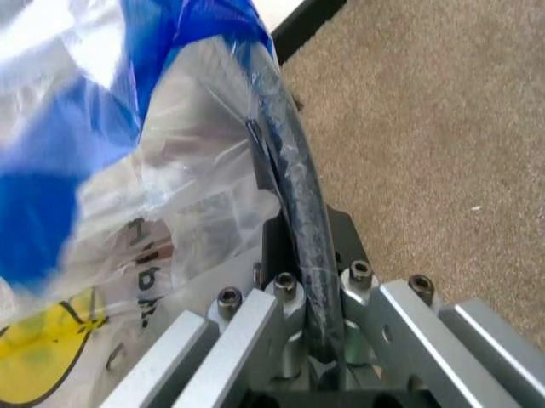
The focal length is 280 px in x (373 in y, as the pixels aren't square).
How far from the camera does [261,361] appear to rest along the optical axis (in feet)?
0.234

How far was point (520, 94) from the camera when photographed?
306 millimetres

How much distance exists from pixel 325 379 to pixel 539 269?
0.310 meters

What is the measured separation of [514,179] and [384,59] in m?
0.193

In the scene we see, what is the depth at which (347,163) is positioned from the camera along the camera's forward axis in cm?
38.8

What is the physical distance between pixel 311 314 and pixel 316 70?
1.332 ft

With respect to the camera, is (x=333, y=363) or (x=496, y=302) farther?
(x=496, y=302)

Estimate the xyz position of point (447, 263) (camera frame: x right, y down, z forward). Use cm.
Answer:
(20.2, 4.7, 31.0)

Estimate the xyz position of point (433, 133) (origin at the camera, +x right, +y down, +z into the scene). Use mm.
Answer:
(206, -70, 343)

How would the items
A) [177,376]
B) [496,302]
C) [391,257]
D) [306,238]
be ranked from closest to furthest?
[177,376]
[306,238]
[496,302]
[391,257]

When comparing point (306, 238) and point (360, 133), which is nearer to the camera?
point (306, 238)

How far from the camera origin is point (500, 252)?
28.9 cm

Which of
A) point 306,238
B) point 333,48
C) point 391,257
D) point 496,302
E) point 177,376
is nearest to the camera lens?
point 177,376

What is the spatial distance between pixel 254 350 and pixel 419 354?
3.8 centimetres

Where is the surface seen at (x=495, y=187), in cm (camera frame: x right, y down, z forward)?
(24.9, -1.6, 30.2)

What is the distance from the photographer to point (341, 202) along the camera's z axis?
0.382 m

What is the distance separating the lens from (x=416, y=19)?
0.378 metres

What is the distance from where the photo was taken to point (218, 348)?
0.213 ft

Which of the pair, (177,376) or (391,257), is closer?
(177,376)

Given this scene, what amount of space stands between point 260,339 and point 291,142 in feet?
0.145

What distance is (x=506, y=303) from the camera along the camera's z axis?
0.276 m

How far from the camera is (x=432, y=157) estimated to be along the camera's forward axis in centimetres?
33.8

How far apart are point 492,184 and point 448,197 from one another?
43 mm
